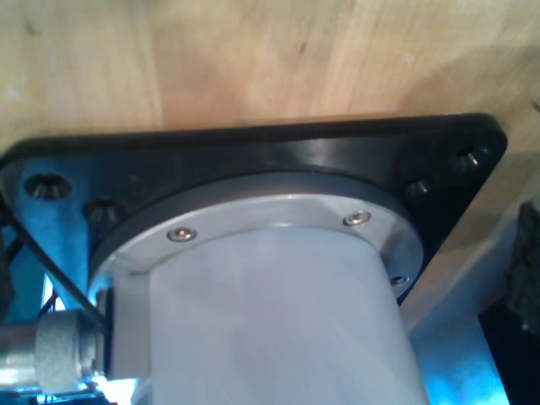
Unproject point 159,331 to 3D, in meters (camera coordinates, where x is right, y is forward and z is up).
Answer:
(-0.030, 0.144, -0.035)

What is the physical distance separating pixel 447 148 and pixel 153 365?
0.101m

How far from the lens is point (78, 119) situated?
12.3cm

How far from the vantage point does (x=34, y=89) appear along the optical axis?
0.114 metres

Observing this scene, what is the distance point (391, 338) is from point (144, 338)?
0.070 metres

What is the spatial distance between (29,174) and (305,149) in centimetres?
6.9

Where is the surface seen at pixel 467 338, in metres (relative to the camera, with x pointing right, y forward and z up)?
(0.116, 0.300, -0.077)

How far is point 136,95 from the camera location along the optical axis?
120 mm

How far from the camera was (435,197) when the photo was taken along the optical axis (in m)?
0.166

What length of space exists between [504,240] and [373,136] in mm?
107

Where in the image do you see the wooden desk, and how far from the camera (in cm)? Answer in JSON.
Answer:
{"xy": [252, 60], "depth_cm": 11.6}

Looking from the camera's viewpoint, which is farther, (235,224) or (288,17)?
(235,224)

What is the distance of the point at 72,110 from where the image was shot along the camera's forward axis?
12.1 centimetres

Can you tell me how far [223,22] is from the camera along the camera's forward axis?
0.353 feet

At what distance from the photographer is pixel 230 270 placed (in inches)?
5.62

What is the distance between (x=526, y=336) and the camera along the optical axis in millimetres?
212
